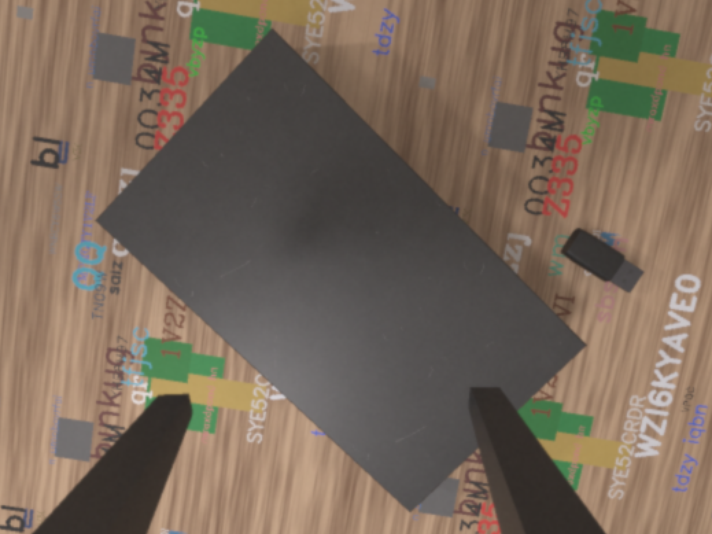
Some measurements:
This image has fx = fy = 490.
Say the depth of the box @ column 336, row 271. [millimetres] approximately 207 mm
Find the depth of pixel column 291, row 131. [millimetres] approximately 200 mm
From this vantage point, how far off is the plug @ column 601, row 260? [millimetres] approximately 224 mm
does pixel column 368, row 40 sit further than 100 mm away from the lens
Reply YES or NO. YES
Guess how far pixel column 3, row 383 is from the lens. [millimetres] approximately 246 mm
